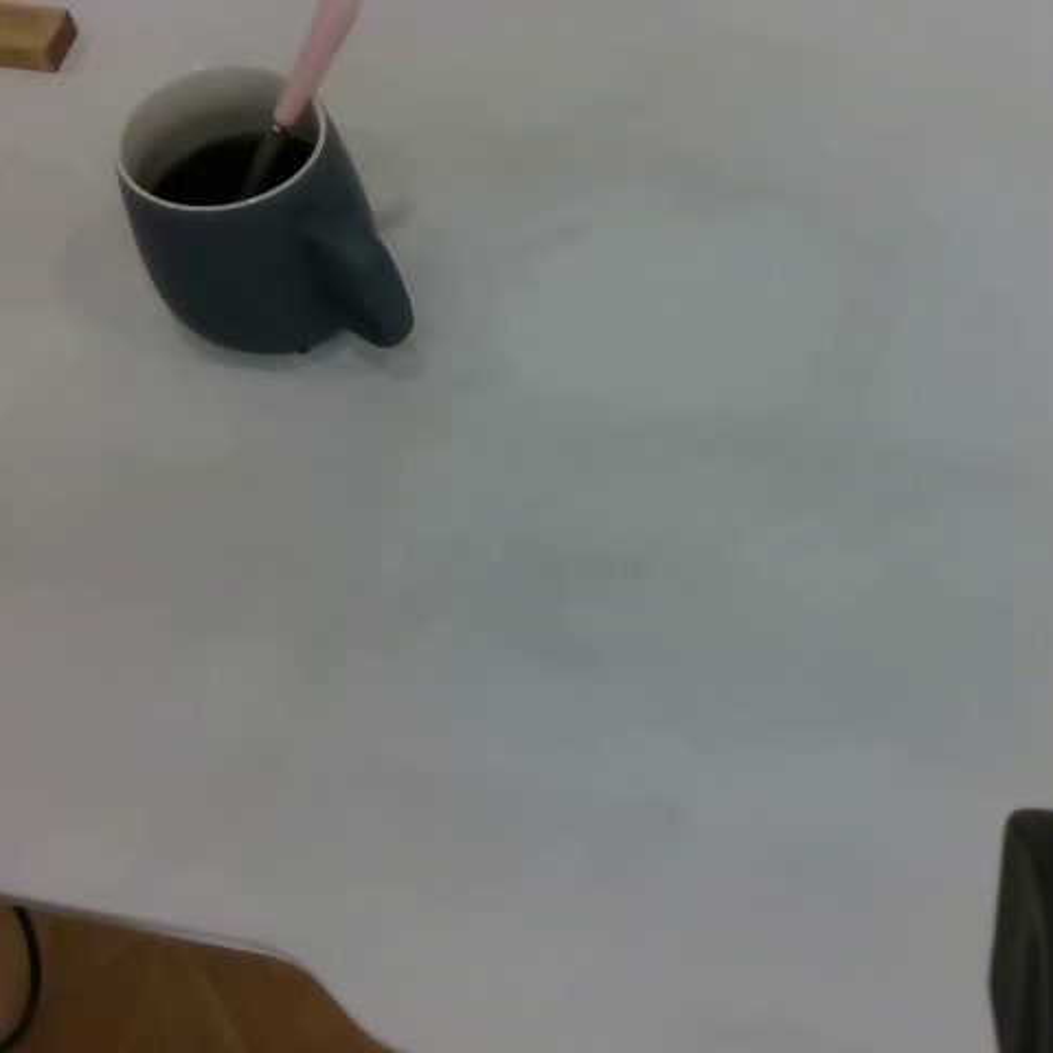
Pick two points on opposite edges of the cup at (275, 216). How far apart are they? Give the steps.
Real size ≈ 9.1 cm
Edge pixels: (148, 270), (360, 181)
Apparent size = √((360 − 148)² + (270 − 181)²) = 230 px
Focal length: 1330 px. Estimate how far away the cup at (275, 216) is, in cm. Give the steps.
Depth = focal length × real size ÷ apparent size = 1330 × 9.1 ÷ 230 = 52.6 cm
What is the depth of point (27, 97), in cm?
66.1
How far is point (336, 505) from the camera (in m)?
0.546
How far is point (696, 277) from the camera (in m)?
0.612
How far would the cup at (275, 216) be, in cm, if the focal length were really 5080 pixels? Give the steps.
Depth = focal length × real size ÷ apparent size = 5080 × 9.1 ÷ 230 = 201.0 cm
